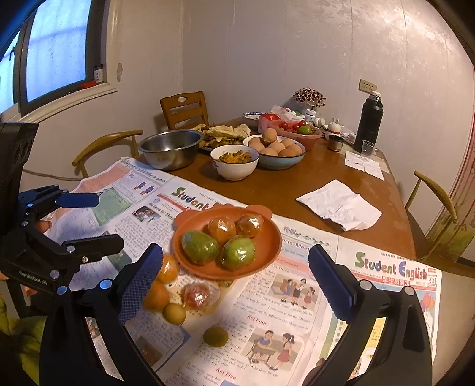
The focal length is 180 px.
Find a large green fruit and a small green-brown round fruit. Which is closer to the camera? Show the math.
Large green fruit: at (202, 248), depth ≈ 21.9 cm
Small green-brown round fruit: at (216, 337), depth ≈ 14.7 cm
Comparison: 14.7 < 21.9
Answer: small green-brown round fruit
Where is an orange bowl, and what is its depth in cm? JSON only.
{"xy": [267, 241], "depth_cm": 27.0}
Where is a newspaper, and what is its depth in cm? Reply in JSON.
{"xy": [279, 321], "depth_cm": 17.9}
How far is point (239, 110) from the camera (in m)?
1.228
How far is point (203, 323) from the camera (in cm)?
17.5
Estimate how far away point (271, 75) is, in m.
0.981
